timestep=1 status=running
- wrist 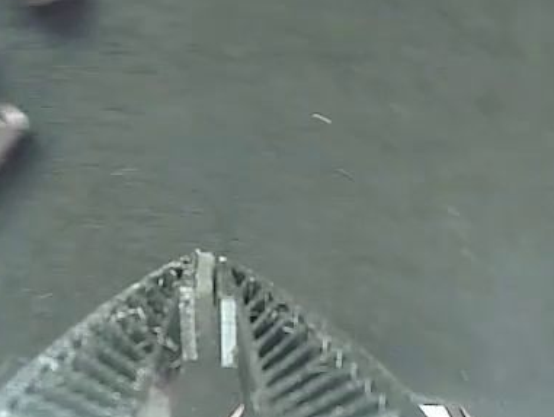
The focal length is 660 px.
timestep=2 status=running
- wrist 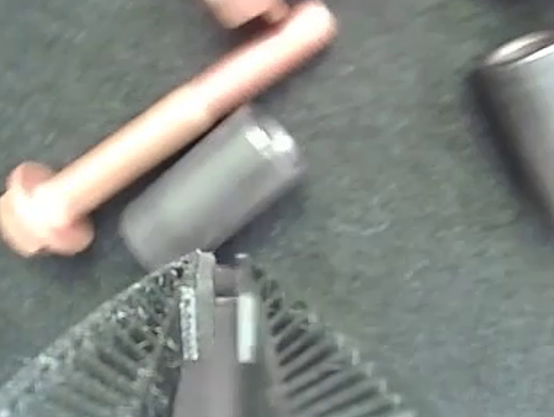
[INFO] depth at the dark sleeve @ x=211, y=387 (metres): 0.13
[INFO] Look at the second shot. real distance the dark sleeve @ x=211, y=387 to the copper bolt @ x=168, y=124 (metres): 0.05
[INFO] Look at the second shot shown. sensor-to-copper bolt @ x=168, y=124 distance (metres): 0.13
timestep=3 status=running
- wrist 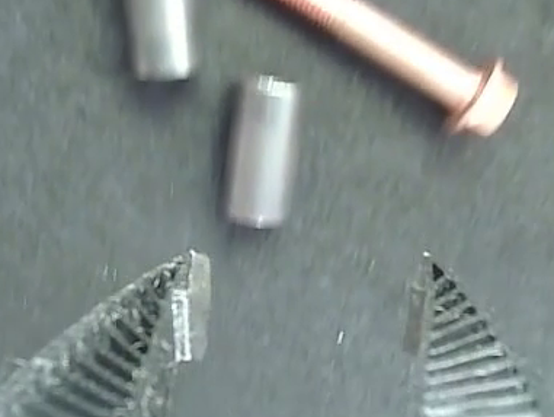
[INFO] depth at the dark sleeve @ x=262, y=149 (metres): 0.18
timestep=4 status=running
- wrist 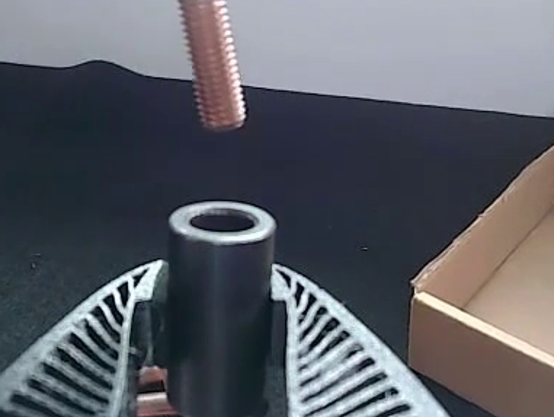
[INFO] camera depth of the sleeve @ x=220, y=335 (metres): 0.12
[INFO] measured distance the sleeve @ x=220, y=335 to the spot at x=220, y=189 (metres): 0.28
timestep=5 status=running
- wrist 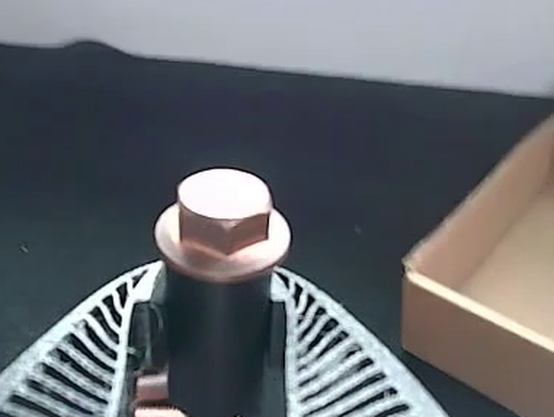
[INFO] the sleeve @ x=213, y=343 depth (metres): 0.12
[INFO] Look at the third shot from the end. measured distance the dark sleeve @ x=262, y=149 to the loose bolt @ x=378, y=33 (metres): 0.04
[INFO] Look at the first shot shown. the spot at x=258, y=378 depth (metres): 0.10
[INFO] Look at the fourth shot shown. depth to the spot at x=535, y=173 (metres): 0.32
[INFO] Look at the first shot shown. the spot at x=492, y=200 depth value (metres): 0.22
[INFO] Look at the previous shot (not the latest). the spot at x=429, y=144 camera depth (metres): 0.42
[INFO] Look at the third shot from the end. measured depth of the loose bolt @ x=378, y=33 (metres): 0.16
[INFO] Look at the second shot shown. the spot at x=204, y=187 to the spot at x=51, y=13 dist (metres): 0.05
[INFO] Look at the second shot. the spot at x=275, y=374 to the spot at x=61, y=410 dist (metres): 0.03
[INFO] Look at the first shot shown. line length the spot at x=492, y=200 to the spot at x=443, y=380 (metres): 0.07
